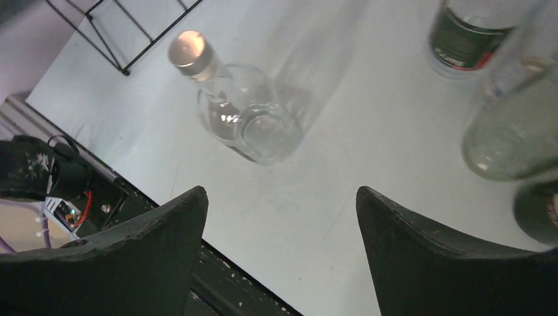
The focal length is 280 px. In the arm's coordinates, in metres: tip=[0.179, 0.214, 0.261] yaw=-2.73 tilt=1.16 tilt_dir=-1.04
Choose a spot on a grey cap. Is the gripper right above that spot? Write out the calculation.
Grey cap: at (191, 51)
Where the gripper would land: (330, 217)
Gap right in the image ≈ -0.077 m
Gap up in the image ≈ 0.116 m
Image right, in the arm's axes = (cos(yaw), sin(yaw)) = (cos(-2.73), sin(-2.73)) = (-0.916, -0.400)
Image up, in the arm's axes = (-sin(yaw), cos(yaw)) = (0.400, -0.916)
Move = gap right · image right + gap up · image up = -0.077 · (-0.916, -0.400) + 0.116 · (0.400, -0.916) = (0.117, -0.075) m
New position = tip + move = (0.179, 0.214) + (0.117, -0.075) = (0.296, 0.139) m
Length of the move = √(0.117² + (-0.075)²) = 0.139 m
Lined up (within 0.02 m)? 0.139 ≥ 0.02, so no
